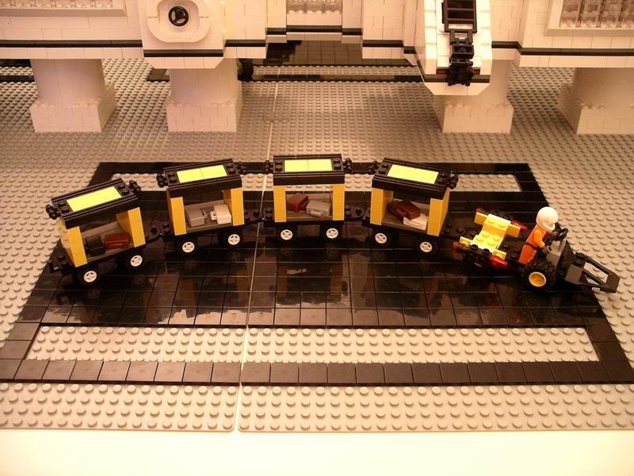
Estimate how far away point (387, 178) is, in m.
0.431
